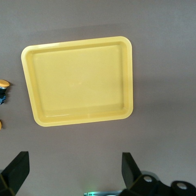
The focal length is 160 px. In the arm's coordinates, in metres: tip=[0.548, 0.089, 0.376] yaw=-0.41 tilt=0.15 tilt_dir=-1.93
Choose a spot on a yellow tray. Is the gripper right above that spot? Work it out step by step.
Yellow tray: at (78, 42)
Going straight down, the gripper lands at: (82, 87)
Offset right in the image ~ -0.008 m
Offset up in the image ~ 0.141 m
Image right, in the arm's axes = (cos(yaw), sin(yaw)) = (cos(-0.41), sin(-0.41)) = (0.917, -0.399)
Image up, in the arm's axes = (-sin(yaw), cos(yaw)) = (0.399, 0.917)
Move = offset right * image right + offset up * image up = -0.008 * (0.917, -0.399) + 0.141 * (0.399, 0.917) = (0.049, 0.132) m
New position = tip + move = (0.548, 0.089) + (0.049, 0.132) = (0.597, 0.221) m
Length of the move = sqrt(0.049**2 + 0.132**2) = 0.141 m
Lined up (within 0.02 m)? 0.141 >= 0.02, so no
